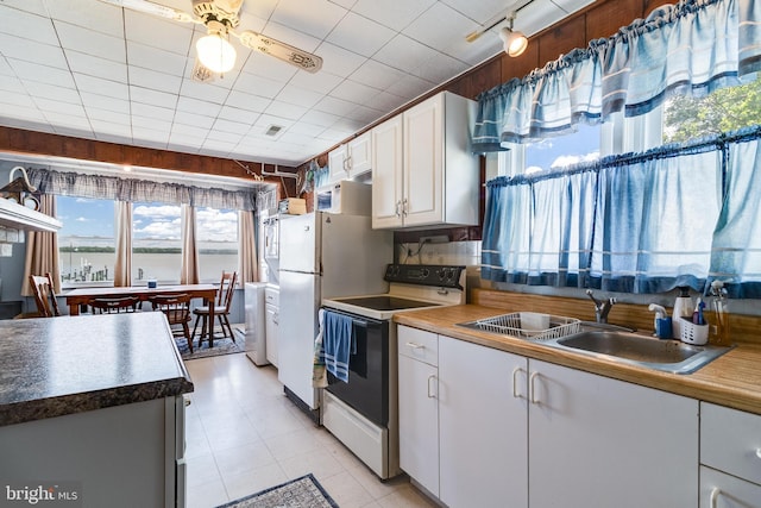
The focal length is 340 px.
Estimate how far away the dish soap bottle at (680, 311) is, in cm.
131.7
